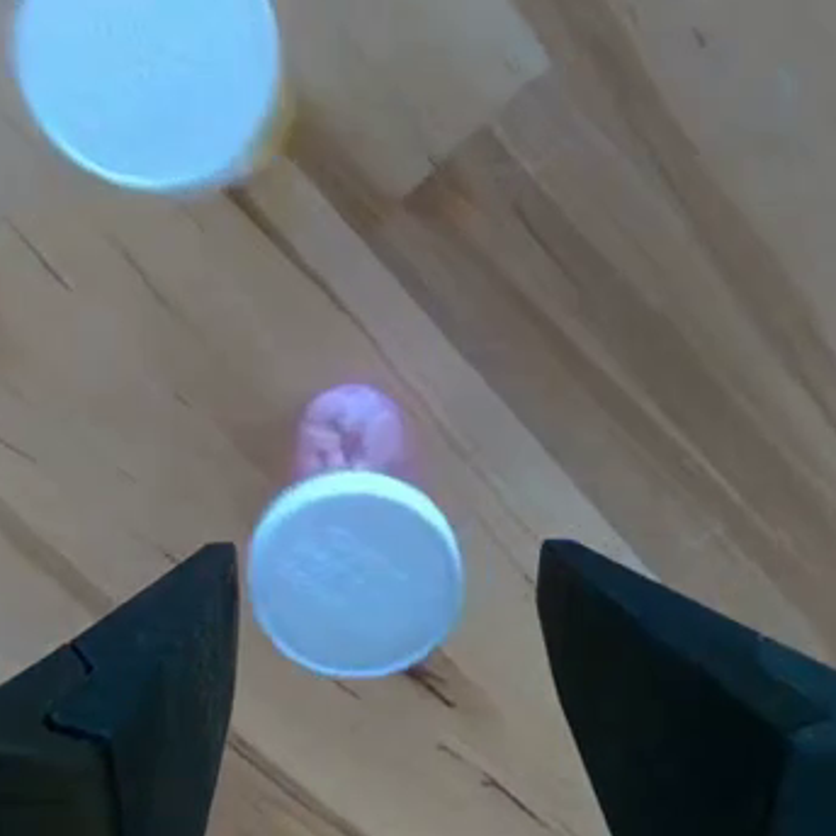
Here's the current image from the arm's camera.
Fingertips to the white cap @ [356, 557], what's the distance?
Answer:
~1.5 cm
